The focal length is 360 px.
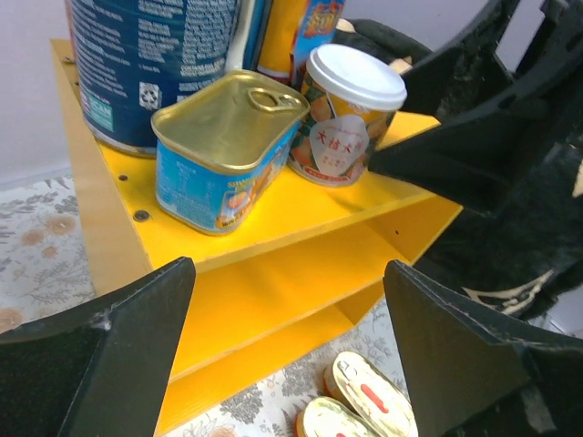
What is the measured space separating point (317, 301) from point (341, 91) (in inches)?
9.16

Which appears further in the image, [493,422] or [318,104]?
[318,104]

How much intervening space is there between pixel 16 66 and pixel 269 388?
0.57m

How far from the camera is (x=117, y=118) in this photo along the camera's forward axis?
0.20 m

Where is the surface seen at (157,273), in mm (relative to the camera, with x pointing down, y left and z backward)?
(18, 48, -124)

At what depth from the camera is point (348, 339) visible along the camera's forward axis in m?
0.58

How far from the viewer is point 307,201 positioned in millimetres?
232

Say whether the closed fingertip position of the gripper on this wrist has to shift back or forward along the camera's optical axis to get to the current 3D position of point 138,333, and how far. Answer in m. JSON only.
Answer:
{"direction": "back", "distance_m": 0.049}

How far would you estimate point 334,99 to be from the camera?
0.21 m

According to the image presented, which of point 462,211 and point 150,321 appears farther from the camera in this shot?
point 462,211

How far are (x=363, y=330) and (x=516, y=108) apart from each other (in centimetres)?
48.6

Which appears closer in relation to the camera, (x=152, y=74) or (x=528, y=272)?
(x=152, y=74)

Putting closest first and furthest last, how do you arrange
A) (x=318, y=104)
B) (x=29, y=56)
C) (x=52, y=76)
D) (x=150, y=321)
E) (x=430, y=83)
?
(x=150, y=321) → (x=318, y=104) → (x=430, y=83) → (x=29, y=56) → (x=52, y=76)

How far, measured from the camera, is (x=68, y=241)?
54.1 cm

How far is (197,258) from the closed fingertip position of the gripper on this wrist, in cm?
5.3

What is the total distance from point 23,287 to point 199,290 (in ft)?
1.01

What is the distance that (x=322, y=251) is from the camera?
423 mm

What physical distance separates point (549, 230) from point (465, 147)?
449mm

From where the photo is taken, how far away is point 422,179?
213 millimetres

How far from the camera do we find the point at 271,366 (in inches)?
19.64

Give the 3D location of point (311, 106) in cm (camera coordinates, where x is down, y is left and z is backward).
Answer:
(-7.2, -1.1, -21.9)

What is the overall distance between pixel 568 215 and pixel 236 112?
550 millimetres

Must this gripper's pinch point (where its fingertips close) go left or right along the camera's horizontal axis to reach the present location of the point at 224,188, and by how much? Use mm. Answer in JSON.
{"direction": "left", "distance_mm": 29}

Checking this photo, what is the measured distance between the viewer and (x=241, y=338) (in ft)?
1.05

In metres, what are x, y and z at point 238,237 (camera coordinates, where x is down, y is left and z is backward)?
(0.007, 0.030, -0.195)

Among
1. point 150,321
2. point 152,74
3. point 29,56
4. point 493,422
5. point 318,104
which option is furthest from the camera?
point 29,56

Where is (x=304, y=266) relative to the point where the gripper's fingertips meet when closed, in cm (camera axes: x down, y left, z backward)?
(3.0, -1.6, -25.0)
